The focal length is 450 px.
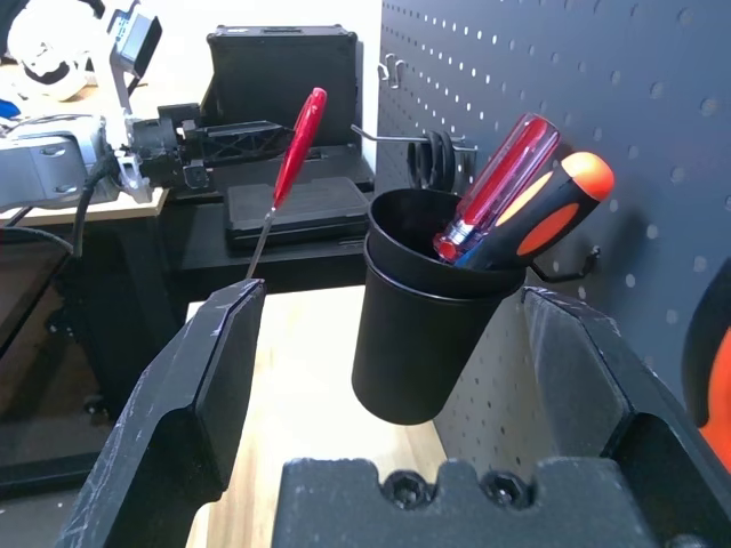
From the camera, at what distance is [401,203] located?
25.3cm

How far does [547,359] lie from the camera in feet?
0.356

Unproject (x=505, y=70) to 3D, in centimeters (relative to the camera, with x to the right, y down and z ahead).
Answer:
(9.3, -12.7, 28.3)

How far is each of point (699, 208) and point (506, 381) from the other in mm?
192

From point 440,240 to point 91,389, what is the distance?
129.3 cm

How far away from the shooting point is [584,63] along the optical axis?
212 millimetres

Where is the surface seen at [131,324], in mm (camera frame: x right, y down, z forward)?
(-466, 109, 931)

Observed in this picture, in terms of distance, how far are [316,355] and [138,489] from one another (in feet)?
1.710

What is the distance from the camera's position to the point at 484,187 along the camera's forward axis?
0.759ft

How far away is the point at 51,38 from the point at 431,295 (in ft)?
4.237

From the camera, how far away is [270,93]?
1405mm

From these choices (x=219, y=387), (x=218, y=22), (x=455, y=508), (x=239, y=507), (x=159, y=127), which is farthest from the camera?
(x=218, y=22)

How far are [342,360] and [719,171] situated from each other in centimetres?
47.0

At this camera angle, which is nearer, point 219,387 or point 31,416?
point 219,387

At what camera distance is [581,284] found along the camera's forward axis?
0.756ft

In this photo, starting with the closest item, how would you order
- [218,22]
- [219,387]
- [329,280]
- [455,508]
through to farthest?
1. [455,508]
2. [219,387]
3. [329,280]
4. [218,22]

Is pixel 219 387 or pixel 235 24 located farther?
pixel 235 24

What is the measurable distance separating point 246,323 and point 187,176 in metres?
0.250

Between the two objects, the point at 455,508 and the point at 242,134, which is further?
the point at 242,134

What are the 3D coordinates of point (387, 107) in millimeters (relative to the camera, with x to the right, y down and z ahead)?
(39, -210, 576)

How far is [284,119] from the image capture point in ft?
4.750

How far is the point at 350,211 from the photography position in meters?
1.015

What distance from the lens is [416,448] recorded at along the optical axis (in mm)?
474
